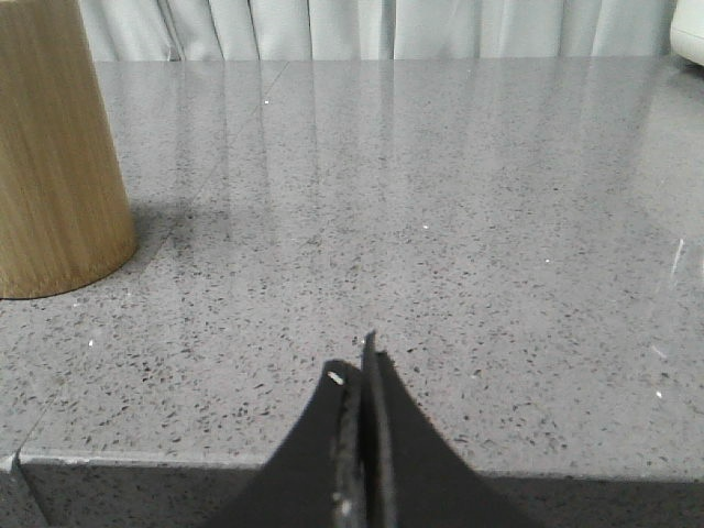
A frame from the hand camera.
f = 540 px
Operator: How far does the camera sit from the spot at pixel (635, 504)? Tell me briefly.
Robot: The spot at pixel (635, 504) appears at a camera distance of 0.173 meters.
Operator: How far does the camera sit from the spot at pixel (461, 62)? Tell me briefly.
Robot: The spot at pixel (461, 62) appears at a camera distance of 0.694 meters.
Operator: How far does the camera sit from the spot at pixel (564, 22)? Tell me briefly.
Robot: The spot at pixel (564, 22) appears at a camera distance of 0.695 meters.
